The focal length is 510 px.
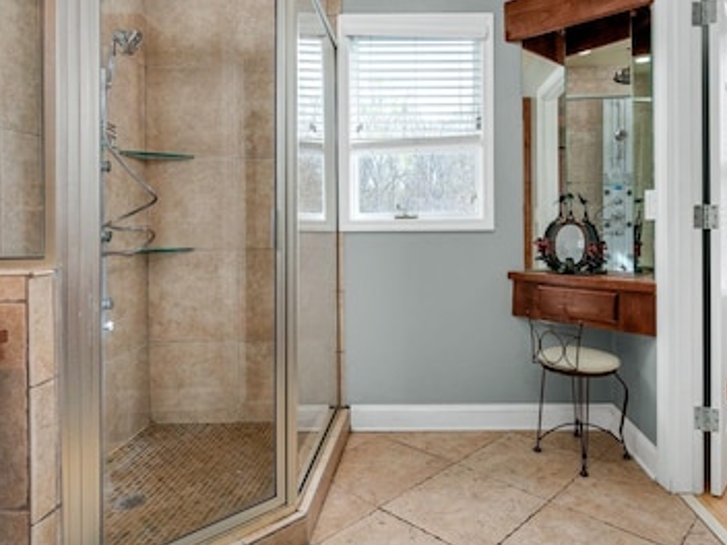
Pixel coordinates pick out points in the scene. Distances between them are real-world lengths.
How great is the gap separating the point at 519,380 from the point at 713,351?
0.99m

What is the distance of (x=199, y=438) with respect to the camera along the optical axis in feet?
7.66

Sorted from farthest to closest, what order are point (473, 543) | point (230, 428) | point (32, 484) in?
point (230, 428), point (473, 543), point (32, 484)

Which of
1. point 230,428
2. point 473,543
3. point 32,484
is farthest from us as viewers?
point 230,428

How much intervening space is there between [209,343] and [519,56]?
6.69ft

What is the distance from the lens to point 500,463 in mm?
2338

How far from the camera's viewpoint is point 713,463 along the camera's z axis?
1.93 meters

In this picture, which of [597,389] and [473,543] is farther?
[597,389]

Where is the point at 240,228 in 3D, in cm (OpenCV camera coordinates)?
(-47, -19, 217)

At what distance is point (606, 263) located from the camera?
221 centimetres

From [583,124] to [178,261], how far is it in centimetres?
192

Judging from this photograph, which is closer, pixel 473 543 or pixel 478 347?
pixel 473 543

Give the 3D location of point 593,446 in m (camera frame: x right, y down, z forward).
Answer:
(1.14, 0.84, 2.42)

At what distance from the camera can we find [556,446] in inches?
96.2

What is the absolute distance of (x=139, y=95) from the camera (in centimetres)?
218

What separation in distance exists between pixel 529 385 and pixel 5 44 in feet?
8.16

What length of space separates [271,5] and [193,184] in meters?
0.82

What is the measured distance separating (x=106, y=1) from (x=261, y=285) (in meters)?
1.06

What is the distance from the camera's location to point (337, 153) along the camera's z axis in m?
2.65

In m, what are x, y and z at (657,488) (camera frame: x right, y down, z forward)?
(1.23, 0.89, 2.03)

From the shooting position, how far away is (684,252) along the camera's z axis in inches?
72.2

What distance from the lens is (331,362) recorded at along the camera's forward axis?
8.94 feet

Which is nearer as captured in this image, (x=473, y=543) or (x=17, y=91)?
(x=17, y=91)
